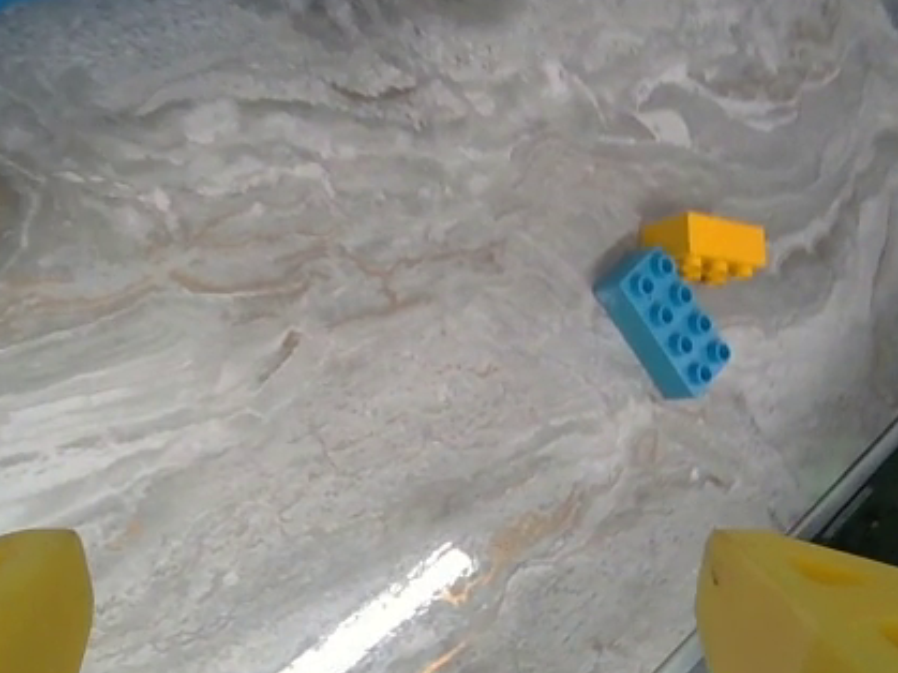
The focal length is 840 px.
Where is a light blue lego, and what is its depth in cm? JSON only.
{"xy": [674, 335], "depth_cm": 37.1}
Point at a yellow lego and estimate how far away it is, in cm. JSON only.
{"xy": [716, 249], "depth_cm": 37.8}
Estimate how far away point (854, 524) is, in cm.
41.3
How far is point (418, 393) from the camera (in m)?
0.334
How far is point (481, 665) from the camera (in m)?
0.322
